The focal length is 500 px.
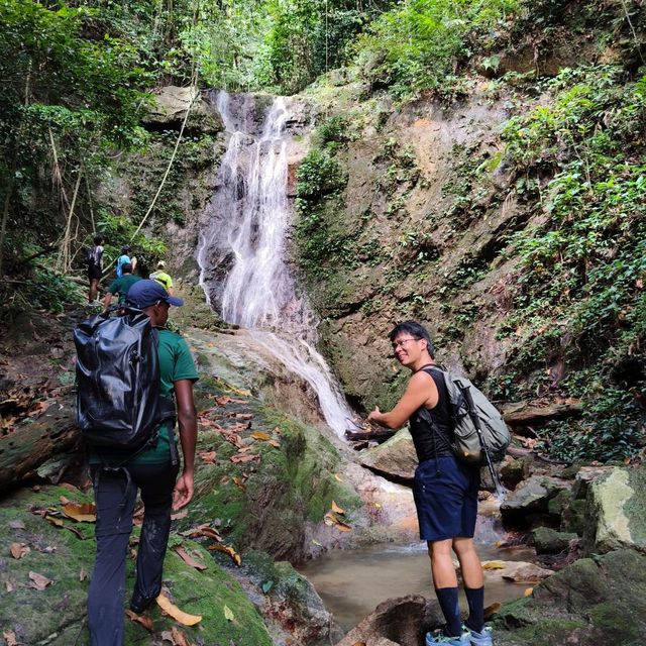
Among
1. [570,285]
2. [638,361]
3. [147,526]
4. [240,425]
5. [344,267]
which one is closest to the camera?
[147,526]

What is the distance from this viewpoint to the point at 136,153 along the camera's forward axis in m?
15.3

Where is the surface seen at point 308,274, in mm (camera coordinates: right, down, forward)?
(-397, -1329, 13594)

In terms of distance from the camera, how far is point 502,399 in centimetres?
943

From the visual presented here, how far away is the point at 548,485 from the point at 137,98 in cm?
763

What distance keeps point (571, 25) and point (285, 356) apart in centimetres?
1066

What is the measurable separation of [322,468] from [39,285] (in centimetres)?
587

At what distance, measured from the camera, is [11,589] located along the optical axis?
2.50 metres

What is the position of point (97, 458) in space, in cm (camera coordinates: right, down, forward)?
(-106, 64, 235)

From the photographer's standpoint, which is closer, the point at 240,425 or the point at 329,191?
the point at 240,425

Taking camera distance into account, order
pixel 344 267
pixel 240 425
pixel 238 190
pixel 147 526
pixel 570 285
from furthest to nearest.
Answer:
1. pixel 238 190
2. pixel 344 267
3. pixel 570 285
4. pixel 240 425
5. pixel 147 526

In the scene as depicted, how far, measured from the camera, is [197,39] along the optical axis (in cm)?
1869

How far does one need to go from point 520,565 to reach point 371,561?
160 centimetres

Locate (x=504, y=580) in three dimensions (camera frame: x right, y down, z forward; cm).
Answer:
(169, 241, 467)

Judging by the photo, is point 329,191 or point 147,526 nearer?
point 147,526

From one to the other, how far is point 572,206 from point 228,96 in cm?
1355

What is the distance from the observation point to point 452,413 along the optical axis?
3.12m

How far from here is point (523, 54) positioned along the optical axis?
12828 mm

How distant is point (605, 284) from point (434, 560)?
7.36 m

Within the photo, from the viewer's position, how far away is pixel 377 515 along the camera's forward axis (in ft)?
21.9

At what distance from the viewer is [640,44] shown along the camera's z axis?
10555 millimetres

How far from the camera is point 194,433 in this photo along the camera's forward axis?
2656 mm

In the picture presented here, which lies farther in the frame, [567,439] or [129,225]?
[129,225]
